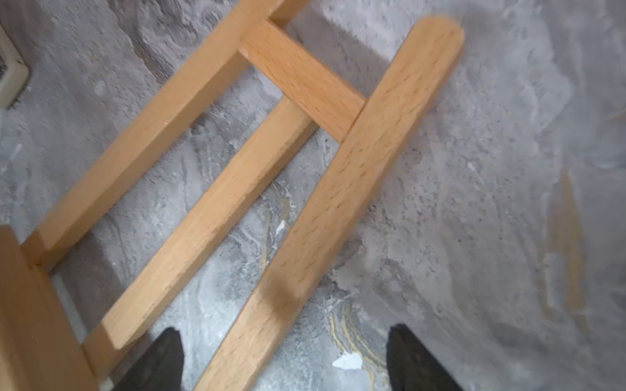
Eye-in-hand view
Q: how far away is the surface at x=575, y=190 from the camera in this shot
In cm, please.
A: 12.8
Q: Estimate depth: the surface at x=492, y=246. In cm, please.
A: 13.4
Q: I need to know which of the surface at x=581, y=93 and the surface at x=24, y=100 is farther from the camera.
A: surface at x=24, y=100
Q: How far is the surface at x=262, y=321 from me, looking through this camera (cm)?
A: 13.0
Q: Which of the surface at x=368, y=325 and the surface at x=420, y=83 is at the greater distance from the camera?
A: surface at x=368, y=325
